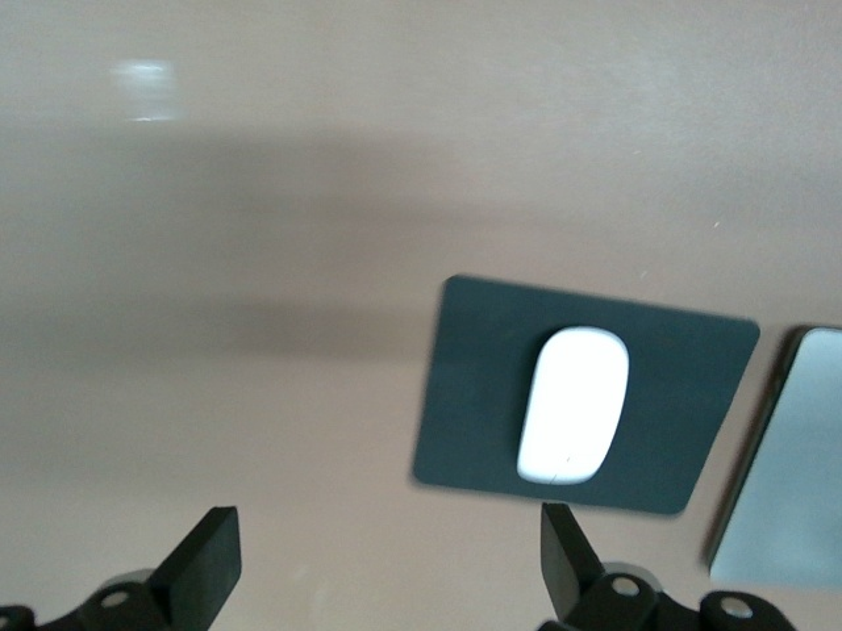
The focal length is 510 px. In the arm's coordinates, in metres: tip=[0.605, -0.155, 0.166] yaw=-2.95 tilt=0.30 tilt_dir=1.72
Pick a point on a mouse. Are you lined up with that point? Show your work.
Mouse: at (571, 402)
Where the gripper would land: (411, 316)
Offset right in the image ≈ 0.100 m
Offset up in the image ≈ -0.052 m
Image right, in the arm's axes = (cos(yaw), sin(yaw)) = (cos(-2.95), sin(-2.95)) = (-0.982, -0.190)
Image up, in the arm's axes = (-sin(yaw), cos(yaw)) = (0.190, -0.982)
Move = offset right × image right + offset up × image up = 0.100 × (-0.982, -0.190) + (-0.052) × (0.190, -0.982) = (-0.108, 0.032) m
New position = tip + move = (0.605, -0.155) + (-0.108, 0.032) = (0.497, -0.123) m
Distance to move = √((-0.108)² + 0.032²) = 0.113 m
Lined up (within 0.02 m)? 0.113 ≥ 0.02, so no
